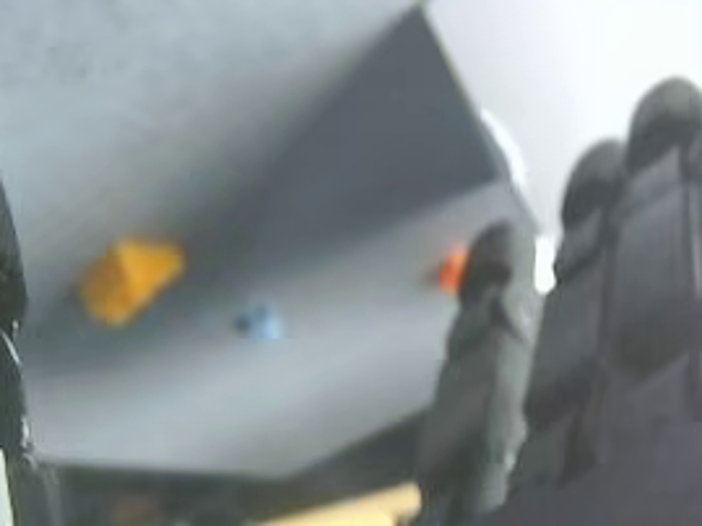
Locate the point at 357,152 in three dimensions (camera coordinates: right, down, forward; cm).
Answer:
(0.4, -4.9, 39.4)

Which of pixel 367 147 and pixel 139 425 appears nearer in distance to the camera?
pixel 367 147

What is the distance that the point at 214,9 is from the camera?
0.29m

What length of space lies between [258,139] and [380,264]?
0.18 metres

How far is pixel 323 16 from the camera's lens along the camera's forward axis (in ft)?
1.01

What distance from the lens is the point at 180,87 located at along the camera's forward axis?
0.31 meters

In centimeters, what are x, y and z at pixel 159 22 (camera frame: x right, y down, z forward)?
(-5.7, -7.3, 28.3)

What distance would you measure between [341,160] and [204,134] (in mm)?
72

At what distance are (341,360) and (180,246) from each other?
0.27 meters

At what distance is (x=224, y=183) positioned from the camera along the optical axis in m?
0.38

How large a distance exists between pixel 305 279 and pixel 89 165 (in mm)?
181

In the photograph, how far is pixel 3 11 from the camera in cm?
26.1

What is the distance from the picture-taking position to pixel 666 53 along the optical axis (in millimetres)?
280

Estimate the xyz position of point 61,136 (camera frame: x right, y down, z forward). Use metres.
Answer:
(-0.096, -0.042, 0.315)

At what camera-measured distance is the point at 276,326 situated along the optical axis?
1.751 ft

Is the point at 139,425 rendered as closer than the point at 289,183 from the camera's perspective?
No

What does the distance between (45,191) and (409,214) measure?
19.4 centimetres

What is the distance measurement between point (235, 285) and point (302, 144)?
4.77 inches

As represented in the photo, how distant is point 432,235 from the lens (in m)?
0.51

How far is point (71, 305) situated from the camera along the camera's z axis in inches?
16.65
